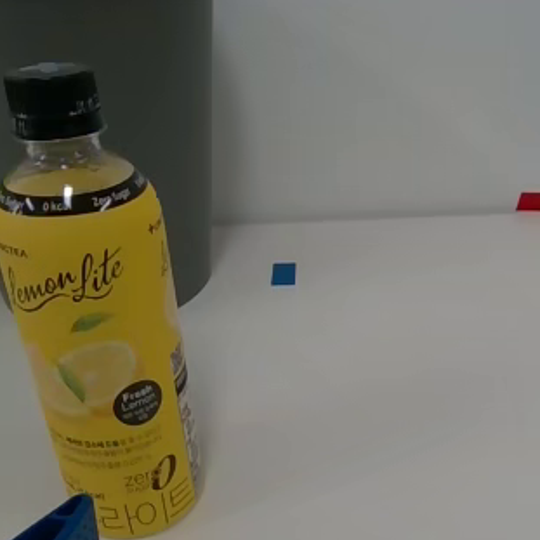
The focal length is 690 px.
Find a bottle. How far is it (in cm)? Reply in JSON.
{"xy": [89, 344], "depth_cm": 25.7}
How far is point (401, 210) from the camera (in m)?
0.642
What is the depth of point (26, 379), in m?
0.421
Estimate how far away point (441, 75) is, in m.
0.577
